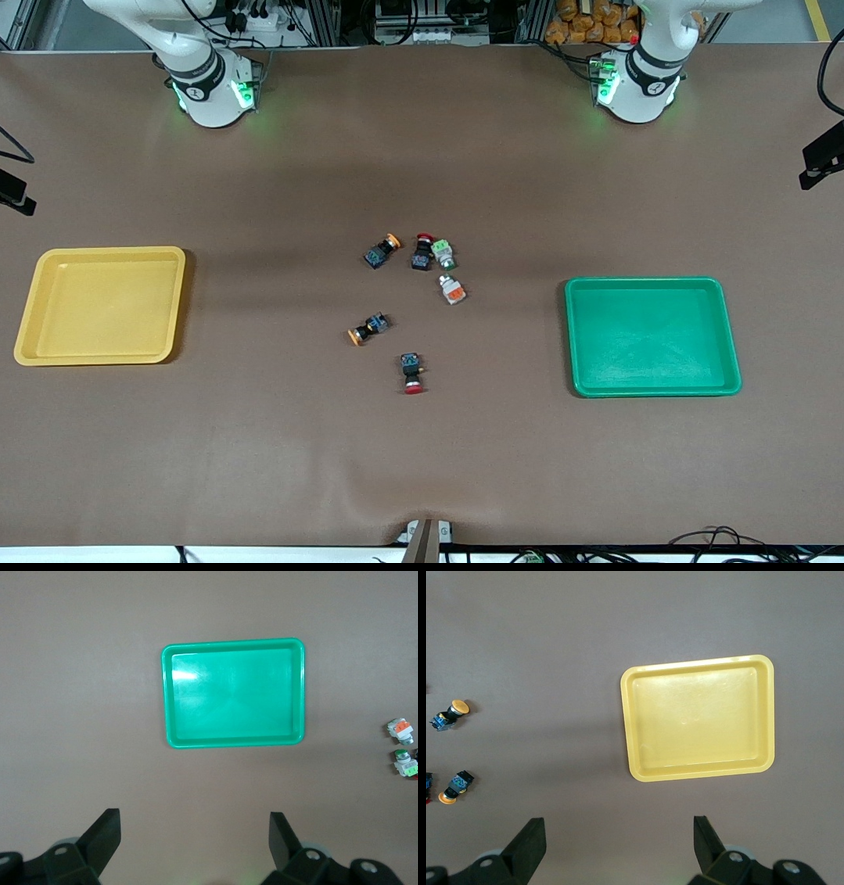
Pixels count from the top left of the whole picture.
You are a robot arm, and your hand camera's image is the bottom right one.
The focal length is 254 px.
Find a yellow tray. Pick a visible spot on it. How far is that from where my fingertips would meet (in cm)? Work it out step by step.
Where the fingertips would meet: at (620, 821), depth ≈ 16.4 cm
Yellow tray: at (697, 718), depth ≈ 59.0 cm
Forward = object depth - fingertip depth = 59.0 - 16.4 = 42.6 cm
Right of the fingertips ≈ 15.3 cm
Down from the fingertips ≈ -8.4 cm
Total distance = sqrt(forward^2 + right^2 + down^2) = sqrt(42.6^2 + 15.3^2 + (-8.4)^2) = 46.0 cm
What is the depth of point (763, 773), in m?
0.607
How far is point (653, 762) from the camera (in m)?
0.612
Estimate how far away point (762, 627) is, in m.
0.551
